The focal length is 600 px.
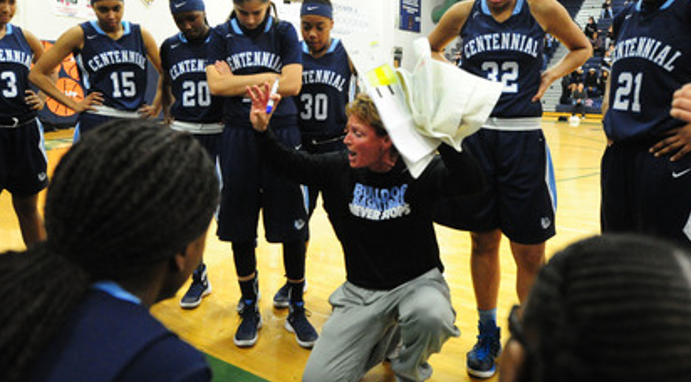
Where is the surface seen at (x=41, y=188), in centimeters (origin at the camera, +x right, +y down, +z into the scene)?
(-198, -2, 383)

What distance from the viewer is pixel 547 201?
2951 mm

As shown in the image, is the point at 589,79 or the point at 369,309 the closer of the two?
the point at 369,309

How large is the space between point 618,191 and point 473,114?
75 cm

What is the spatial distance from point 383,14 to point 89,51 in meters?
14.5

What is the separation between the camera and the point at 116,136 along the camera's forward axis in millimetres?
1115

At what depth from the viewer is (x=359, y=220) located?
2.71 m

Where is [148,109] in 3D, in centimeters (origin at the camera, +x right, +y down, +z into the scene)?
(-136, -56, 408)

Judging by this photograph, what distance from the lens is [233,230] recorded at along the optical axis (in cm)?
334

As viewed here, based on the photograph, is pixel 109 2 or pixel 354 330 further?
pixel 109 2

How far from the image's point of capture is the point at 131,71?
12.8ft

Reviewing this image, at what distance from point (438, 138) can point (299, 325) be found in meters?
1.50

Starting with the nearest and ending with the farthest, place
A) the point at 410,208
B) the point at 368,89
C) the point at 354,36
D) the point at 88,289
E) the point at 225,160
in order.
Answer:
1. the point at 88,289
2. the point at 368,89
3. the point at 410,208
4. the point at 225,160
5. the point at 354,36

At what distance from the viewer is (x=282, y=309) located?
373 centimetres

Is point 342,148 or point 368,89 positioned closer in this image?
point 368,89

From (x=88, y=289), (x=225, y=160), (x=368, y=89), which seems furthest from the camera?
(x=225, y=160)

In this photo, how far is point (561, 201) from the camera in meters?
6.69

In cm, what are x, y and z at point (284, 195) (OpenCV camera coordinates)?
(-35, 2, 335)

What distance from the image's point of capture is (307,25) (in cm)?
369

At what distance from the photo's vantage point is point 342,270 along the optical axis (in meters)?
4.43

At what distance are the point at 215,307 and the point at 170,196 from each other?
2.77 metres

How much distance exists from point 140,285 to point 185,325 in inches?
96.4

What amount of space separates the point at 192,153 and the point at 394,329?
1.90m
